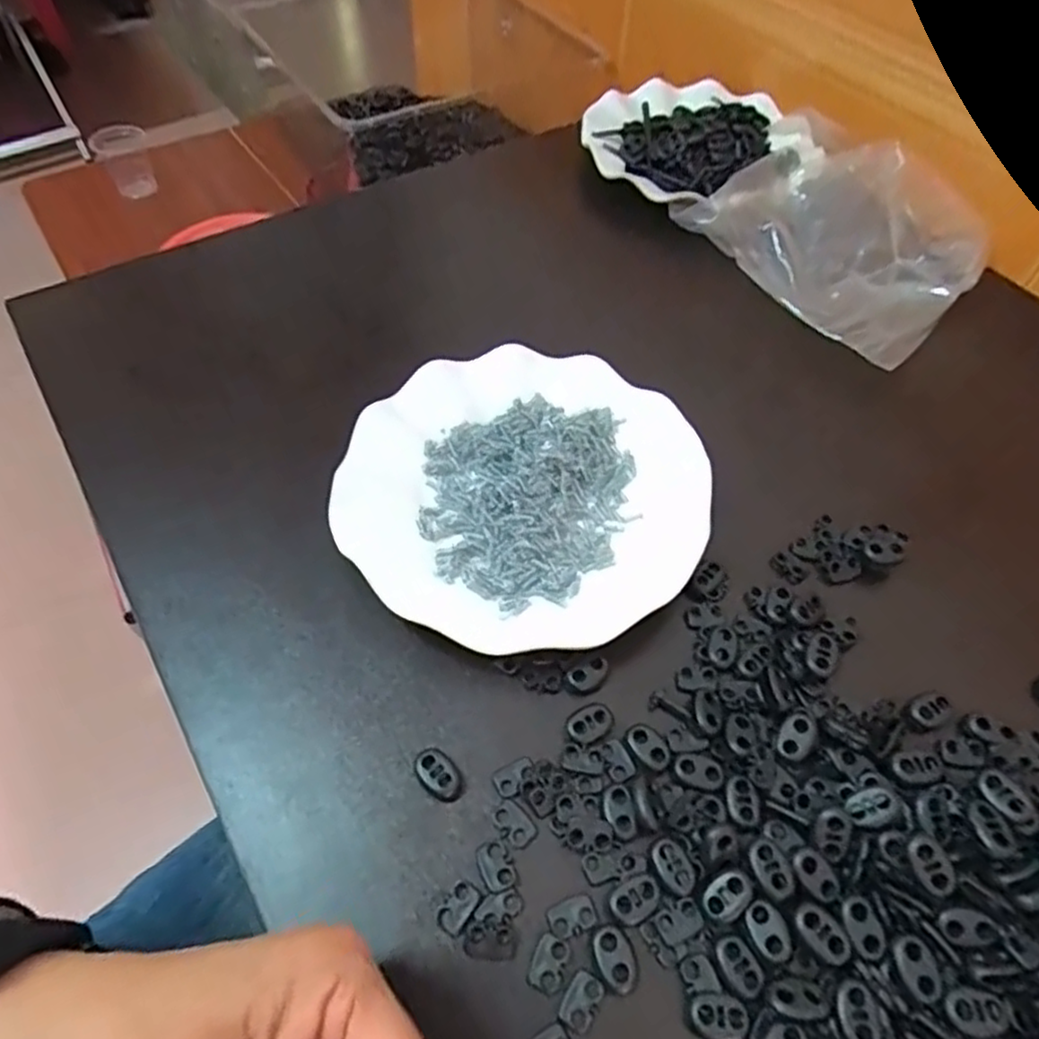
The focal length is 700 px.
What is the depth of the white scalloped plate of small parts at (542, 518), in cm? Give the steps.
Edge pixels: (328, 499), (713, 499)
True span ≈ 19.9 cm
Span in the image = 713 - 328 = 385 px
Distance = focal length × true span / span in the image = 700 × 19.9 / 385 = 36.2 cm
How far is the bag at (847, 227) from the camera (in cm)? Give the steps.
Edge pixels: (676, 203), (892, 371)
True span ≈ 19.2 cm
Span in the image = √((892 - 676)² + (371 - 203)²) = 274 px
Distance = focal length × true span / span in the image = 700 × 19.2 / 274 = 49.1 cm
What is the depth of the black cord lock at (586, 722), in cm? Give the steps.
Edge pixels: (568, 736), (611, 711)
True span ≈ 2.2 cm
Span in the image = √((611 - 568)² + (736 - 711)²) = 50 px
Distance = focal length × true span / span in the image = 700 × 2.2 / 50 = 30.8 cm
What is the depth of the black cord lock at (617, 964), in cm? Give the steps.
Edge pixels: (604, 925), (626, 994)
True span ≈ 2.7 cm
Span in the image = √((626 - 604)² + (994 - 925)²) = 72 px
Distance = focal length × true span / span in the image = 700 × 2.7 / 72 = 26.3 cm
